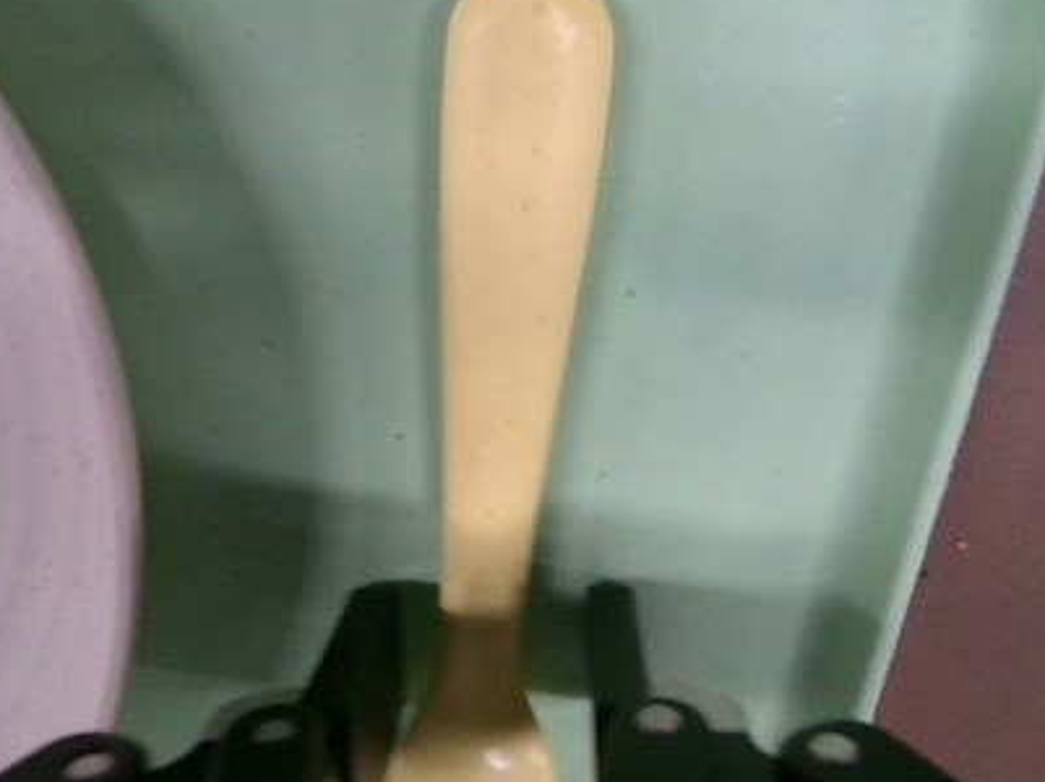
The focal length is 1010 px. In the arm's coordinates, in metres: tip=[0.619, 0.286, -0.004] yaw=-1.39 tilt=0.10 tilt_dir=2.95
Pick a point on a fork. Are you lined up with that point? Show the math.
Fork: pixel (527, 71)
Going straight down, the gripper lands at: (492, 644)
Offset right in the image ≈ 0.008 m
Offset up in the image ≈ 0.091 m
Image right, in the arm's axes = (cos(yaw), sin(yaw)) = (cos(-1.39), sin(-1.39)) = (0.180, -0.984)
Image up, in the arm's axes = (-sin(yaw), cos(yaw)) = (0.984, 0.180)
Move = offset right × image right + offset up × image up = 0.008 × (0.180, -0.984) + 0.091 × (0.984, 0.180) = (0.091, 0.009) m
Goal = tip + move = (0.619, 0.286) + (0.091, 0.009) = (0.710, 0.295) m
Length of the move = √(0.091² + 0.009²) = 0.091 m
Lined up (within 0.02 m)? 0.091 ≥ 0.02, so no
